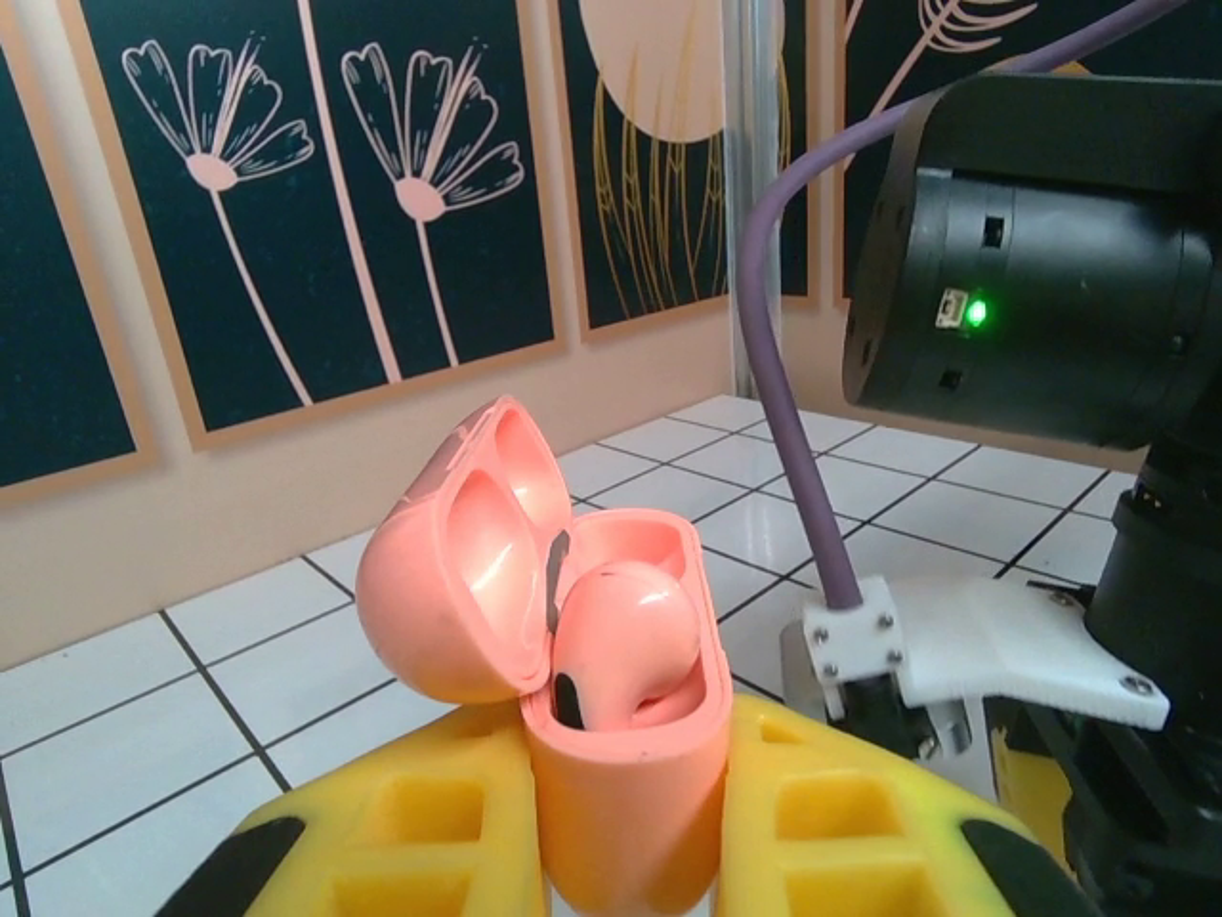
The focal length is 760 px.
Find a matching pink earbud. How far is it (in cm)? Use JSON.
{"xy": [625, 648], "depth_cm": 7.4}
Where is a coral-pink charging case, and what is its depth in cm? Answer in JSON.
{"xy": [451, 577], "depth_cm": 6.6}
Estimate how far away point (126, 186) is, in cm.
45.7
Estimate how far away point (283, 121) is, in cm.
50.8
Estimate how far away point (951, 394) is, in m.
0.150
